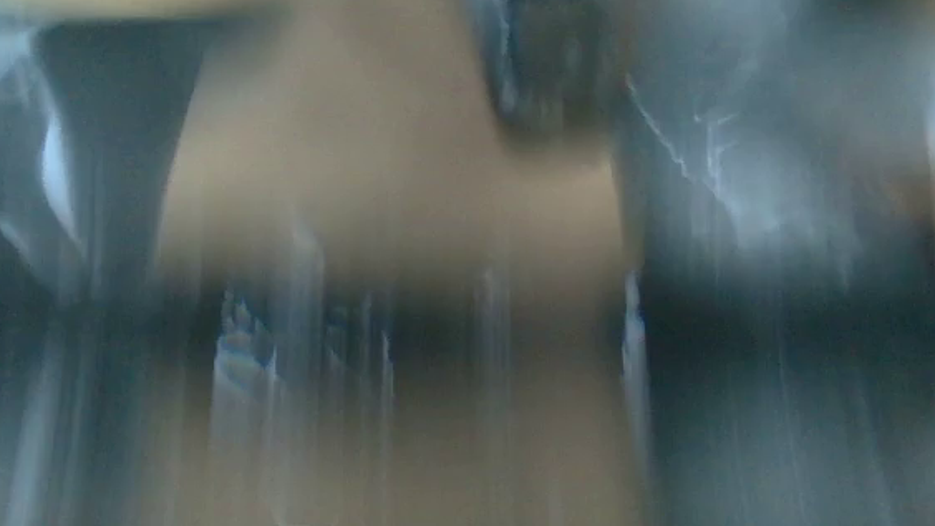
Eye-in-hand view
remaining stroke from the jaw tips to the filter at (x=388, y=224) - 34 mm
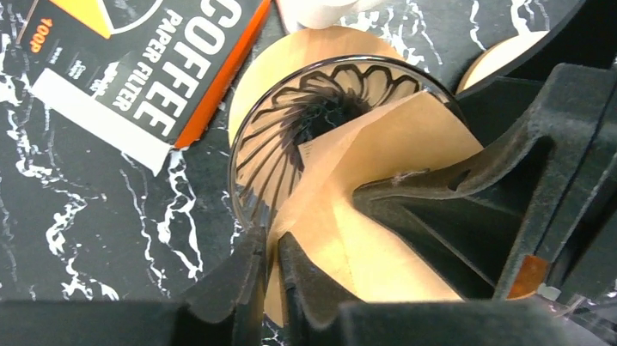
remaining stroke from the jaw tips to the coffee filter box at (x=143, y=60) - 160 mm
